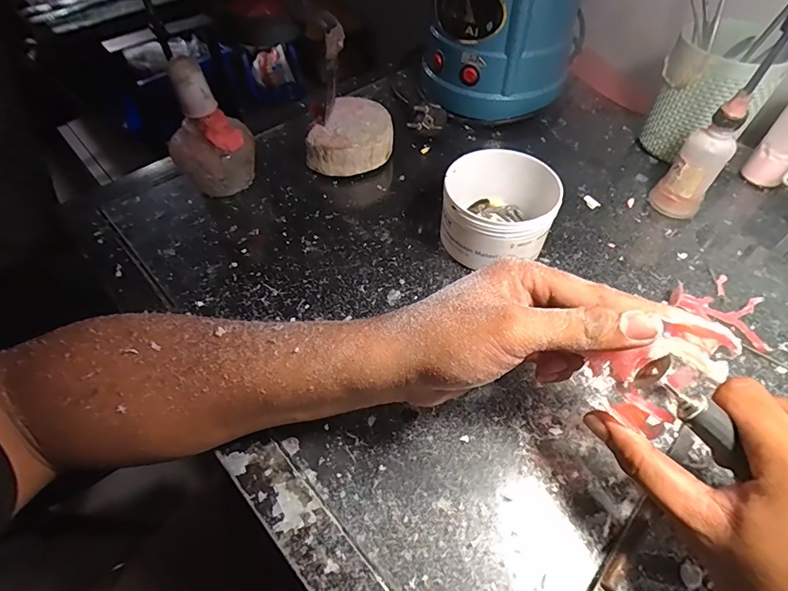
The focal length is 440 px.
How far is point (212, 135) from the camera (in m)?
0.371
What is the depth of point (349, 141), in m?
0.436
